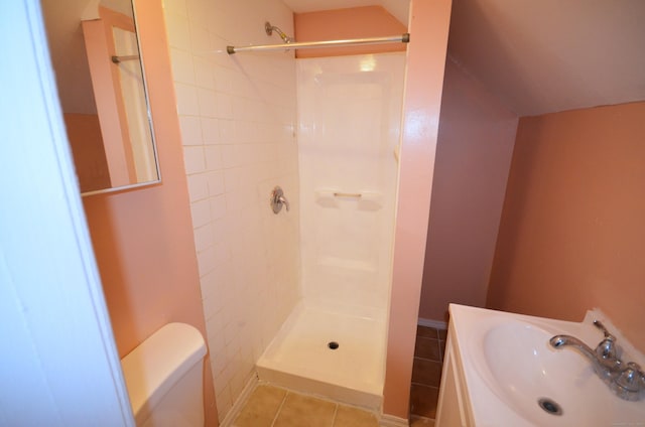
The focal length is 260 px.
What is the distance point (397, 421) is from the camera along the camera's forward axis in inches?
56.6

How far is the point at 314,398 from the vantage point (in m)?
1.61

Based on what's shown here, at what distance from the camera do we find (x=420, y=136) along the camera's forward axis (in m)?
1.07

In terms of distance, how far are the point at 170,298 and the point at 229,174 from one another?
61 cm

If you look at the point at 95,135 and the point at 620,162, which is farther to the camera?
the point at 620,162

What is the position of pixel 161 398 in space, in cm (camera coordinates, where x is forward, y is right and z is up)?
(78, -47, -54)

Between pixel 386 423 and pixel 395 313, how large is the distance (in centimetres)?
69

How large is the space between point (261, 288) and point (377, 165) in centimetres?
123

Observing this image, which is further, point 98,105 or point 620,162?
point 620,162

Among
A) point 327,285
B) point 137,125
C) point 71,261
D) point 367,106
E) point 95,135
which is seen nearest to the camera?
point 71,261

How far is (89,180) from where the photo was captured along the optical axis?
690mm

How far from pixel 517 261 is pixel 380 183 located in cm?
100

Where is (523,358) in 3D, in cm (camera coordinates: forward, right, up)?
(93, 71, -51)

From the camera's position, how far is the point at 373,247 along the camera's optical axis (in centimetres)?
219

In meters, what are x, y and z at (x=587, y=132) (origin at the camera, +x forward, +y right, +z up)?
(1.06, 1.07, 0.33)

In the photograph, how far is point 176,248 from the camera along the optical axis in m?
1.03

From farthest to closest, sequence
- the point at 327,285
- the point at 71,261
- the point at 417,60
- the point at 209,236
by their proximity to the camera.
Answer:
1. the point at 327,285
2. the point at 209,236
3. the point at 417,60
4. the point at 71,261

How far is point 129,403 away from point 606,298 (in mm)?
1329

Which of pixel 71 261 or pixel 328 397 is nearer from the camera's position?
pixel 71 261

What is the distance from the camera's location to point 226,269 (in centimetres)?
134

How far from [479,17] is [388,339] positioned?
150 centimetres

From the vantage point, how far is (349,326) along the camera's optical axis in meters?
2.20

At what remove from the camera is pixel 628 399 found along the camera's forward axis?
0.69 meters
